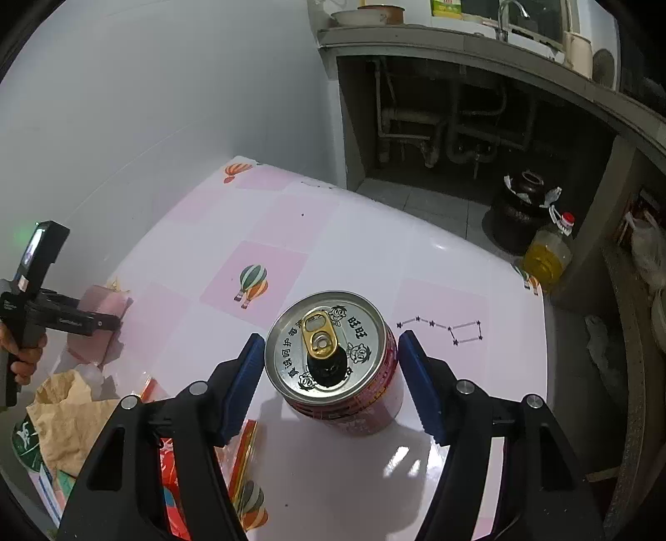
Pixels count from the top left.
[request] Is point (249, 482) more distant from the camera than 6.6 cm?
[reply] yes
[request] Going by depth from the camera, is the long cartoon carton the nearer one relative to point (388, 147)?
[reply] not in the image
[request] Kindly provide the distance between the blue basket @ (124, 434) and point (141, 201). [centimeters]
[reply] blue basket not visible
